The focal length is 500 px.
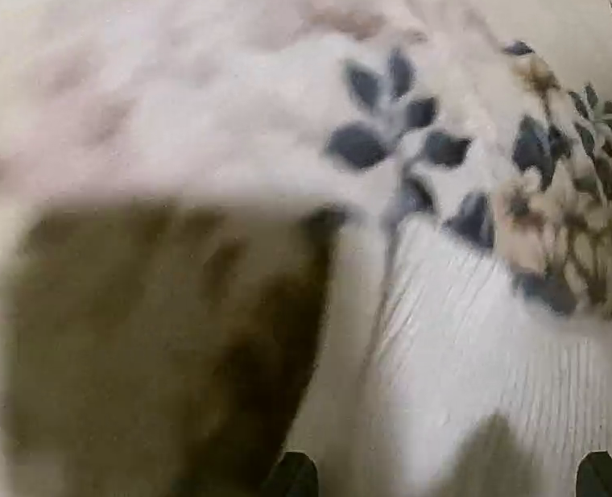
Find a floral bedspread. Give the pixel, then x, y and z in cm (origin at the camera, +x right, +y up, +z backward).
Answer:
(248, 25), at (-3.1, 9.8, -20.3)

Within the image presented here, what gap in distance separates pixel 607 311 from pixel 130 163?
25.8 centimetres

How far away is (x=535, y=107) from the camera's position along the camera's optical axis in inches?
10.31

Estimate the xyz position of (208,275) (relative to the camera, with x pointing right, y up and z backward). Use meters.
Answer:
(-0.034, -0.009, -0.170)

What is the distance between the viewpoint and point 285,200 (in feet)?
0.619

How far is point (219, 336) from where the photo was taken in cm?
16.6

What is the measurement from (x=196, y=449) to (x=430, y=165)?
6.08 inches

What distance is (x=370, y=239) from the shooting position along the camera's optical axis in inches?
7.74

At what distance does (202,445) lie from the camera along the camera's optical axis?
0.502ft

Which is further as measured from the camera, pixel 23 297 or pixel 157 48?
pixel 157 48

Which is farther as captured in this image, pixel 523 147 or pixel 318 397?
pixel 523 147

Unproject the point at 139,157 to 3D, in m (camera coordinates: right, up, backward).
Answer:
(-0.062, 0.034, -0.172)

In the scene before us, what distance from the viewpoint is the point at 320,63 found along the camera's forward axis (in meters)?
0.210

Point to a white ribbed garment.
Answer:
(481, 395)

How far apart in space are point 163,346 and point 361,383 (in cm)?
7.3

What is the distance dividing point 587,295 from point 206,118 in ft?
0.712

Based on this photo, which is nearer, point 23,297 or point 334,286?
point 23,297

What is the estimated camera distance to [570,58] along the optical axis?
0.960 feet

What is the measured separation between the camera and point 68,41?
0.572 ft
